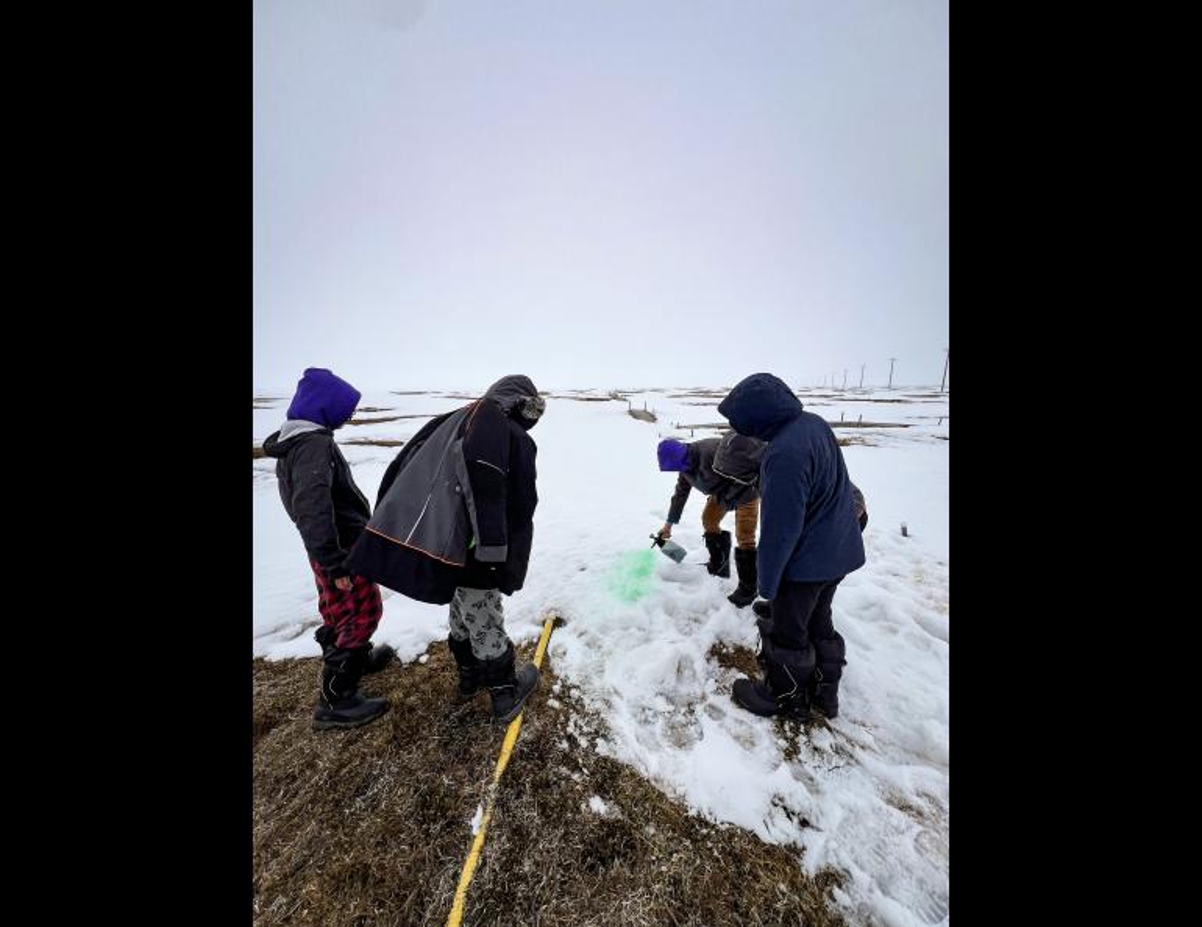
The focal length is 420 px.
[INFO] viewer distance to the black rubber boot near (x=828, y=674): 194cm
[INFO] estimated depth of the tall rubber boot near (x=345, y=692): 189cm
[INFO] direct distance the tall rubber boot near (x=345, y=692)–the black rubber boot near (x=828, y=674): 221cm
